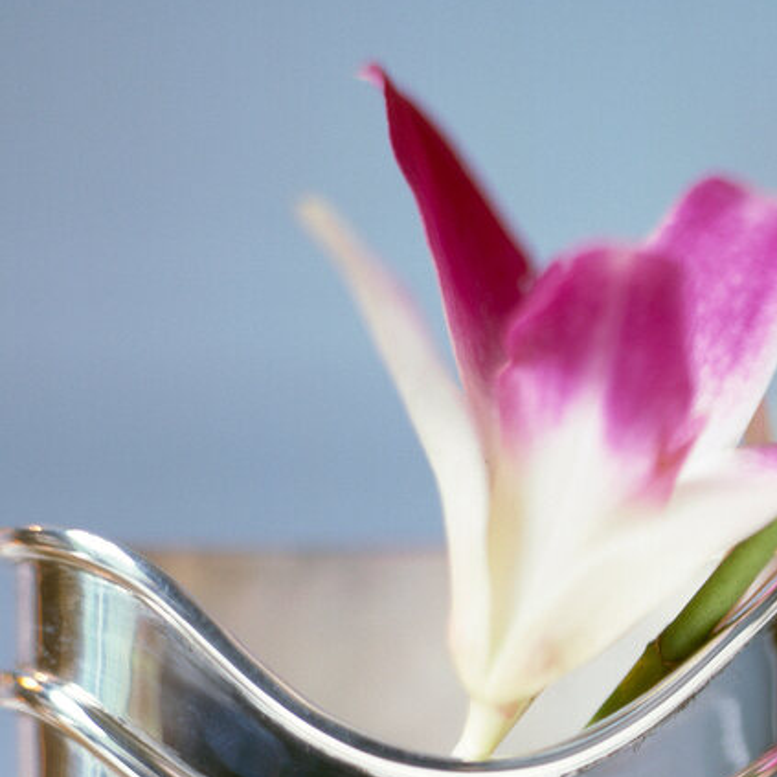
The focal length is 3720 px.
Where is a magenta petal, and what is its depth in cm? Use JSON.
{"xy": [460, 241], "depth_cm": 30.9}
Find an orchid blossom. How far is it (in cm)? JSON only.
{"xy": [616, 408], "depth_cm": 30.2}
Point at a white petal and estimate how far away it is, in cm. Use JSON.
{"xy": [647, 566], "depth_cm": 30.2}
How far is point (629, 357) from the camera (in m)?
0.301
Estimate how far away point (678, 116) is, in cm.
71.6
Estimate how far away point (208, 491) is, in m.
0.700
